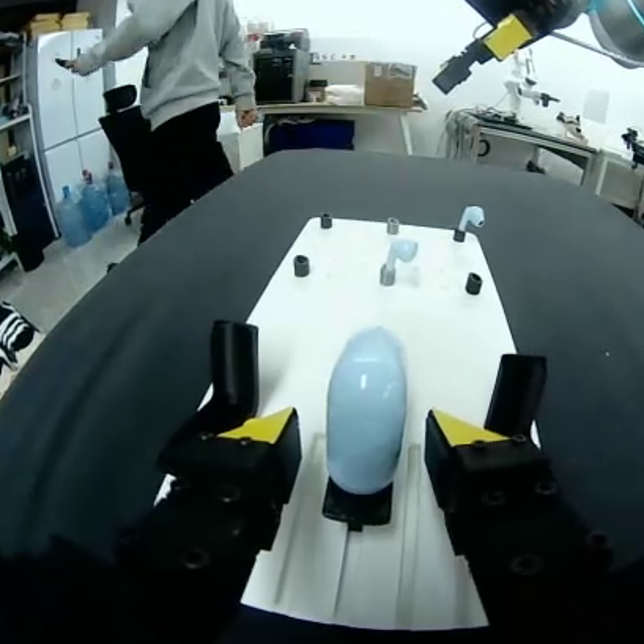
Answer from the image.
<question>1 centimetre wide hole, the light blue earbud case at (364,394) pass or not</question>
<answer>no</answer>
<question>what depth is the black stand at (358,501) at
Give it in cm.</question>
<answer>~8.7 centimetres</answer>
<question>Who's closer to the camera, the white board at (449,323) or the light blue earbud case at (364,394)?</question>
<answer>the light blue earbud case</answer>
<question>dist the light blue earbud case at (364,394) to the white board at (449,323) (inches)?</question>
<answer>~4.7 inches</answer>
